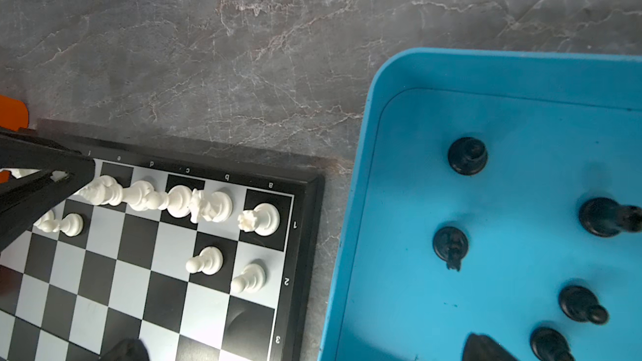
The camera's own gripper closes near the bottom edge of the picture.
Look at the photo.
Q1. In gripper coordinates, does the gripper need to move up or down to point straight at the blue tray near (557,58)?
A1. up

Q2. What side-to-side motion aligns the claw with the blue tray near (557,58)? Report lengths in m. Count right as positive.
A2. +0.100

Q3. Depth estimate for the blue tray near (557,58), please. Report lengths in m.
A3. 0.127

